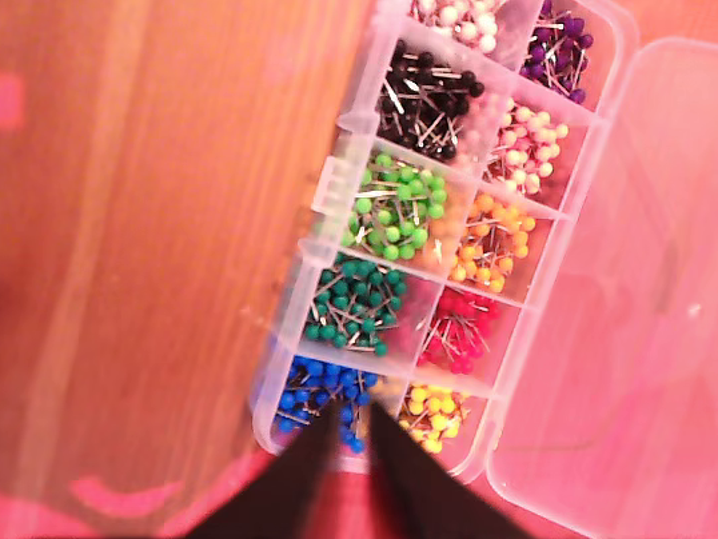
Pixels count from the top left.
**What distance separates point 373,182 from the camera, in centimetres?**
14.3 cm.

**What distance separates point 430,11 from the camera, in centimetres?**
14.0 cm.

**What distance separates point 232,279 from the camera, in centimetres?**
14.4 cm.

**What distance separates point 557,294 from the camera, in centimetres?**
18.3 cm.

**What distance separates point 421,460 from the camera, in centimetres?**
9.9 cm.

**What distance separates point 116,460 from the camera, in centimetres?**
14.1 cm.

